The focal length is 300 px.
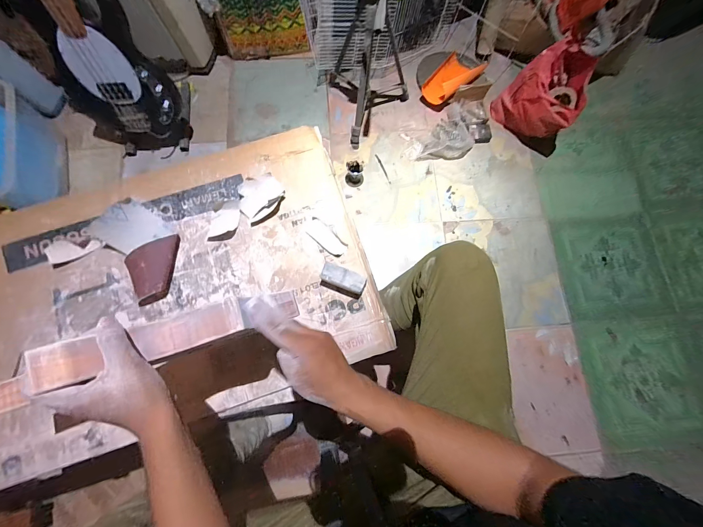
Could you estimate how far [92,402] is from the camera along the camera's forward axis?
11.88 inches

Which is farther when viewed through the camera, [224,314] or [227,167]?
[227,167]

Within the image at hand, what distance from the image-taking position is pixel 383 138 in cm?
120.4

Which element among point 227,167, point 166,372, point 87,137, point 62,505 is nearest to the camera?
point 166,372

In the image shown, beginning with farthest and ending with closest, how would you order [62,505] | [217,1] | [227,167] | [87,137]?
[87,137]
[217,1]
[62,505]
[227,167]

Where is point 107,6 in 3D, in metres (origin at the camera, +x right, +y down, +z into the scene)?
(-0.633, -0.665, 0.786)

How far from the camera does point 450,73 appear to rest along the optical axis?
3.923ft

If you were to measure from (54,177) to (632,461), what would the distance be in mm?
2205

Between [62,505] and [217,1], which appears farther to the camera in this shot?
[217,1]

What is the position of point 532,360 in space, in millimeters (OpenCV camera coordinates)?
(609, 327, 1025)

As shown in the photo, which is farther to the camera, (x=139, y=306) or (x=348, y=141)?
(x=348, y=141)

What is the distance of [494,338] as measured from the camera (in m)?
0.50

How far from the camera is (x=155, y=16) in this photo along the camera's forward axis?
3.409ft

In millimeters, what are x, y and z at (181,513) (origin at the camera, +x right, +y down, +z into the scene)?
(-168, 246, 300)

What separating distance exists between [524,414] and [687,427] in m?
0.50

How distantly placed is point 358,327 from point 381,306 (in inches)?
2.50

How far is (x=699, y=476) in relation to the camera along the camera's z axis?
972mm

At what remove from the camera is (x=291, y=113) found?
1227 mm

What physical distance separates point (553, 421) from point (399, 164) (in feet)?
3.37

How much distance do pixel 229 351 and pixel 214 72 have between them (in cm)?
117.4

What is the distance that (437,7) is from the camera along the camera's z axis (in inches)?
45.40

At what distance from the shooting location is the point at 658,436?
997 mm

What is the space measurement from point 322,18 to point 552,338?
4.358 feet
